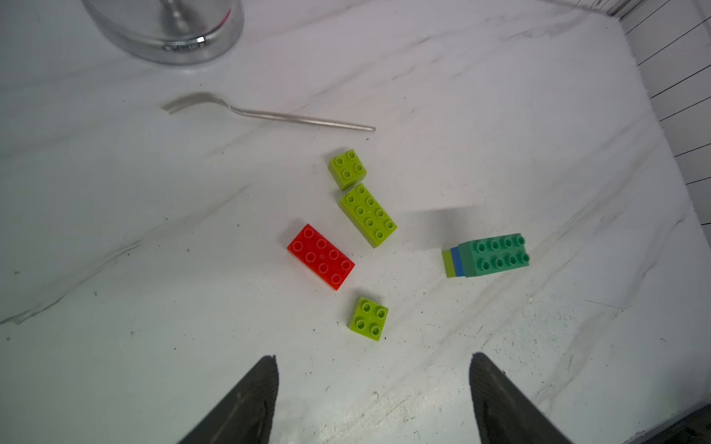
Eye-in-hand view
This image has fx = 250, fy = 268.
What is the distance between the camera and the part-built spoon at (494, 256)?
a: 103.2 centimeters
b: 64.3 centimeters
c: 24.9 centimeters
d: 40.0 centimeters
c
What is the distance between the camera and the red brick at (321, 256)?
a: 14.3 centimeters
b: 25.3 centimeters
b
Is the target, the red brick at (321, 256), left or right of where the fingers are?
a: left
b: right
a
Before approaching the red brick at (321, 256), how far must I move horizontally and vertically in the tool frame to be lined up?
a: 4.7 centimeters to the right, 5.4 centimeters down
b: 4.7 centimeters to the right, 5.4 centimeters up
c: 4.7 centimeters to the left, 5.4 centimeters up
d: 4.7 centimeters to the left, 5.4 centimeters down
d
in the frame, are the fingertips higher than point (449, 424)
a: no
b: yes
b
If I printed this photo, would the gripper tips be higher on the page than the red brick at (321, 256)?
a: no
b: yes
a
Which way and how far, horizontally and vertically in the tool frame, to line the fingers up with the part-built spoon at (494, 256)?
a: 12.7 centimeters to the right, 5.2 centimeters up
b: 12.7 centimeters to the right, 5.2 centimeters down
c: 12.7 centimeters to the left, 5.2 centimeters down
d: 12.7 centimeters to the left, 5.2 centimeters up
b
